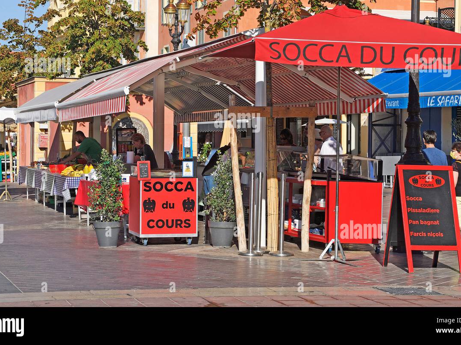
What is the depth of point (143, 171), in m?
11.656
